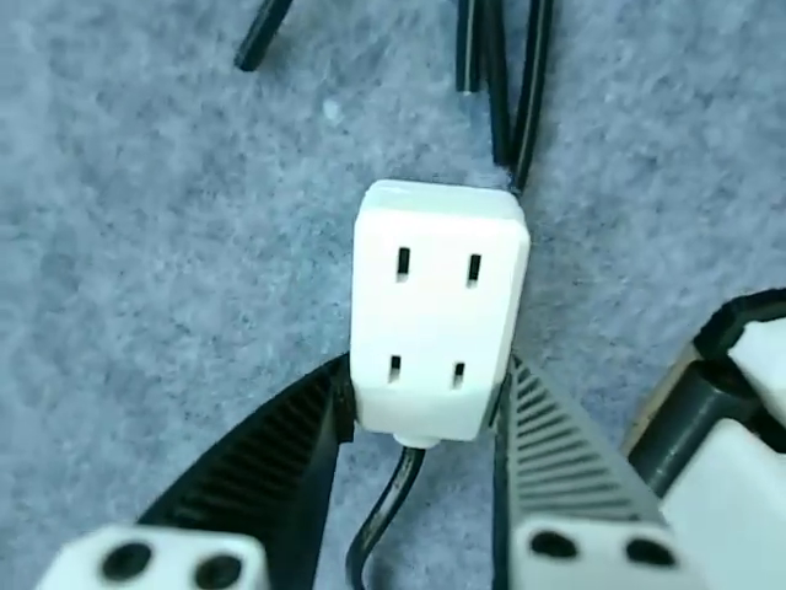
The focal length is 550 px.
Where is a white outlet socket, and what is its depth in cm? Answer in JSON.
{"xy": [441, 309], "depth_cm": 10.2}
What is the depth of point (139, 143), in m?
0.101
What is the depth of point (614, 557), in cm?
7.0
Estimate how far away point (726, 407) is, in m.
0.132
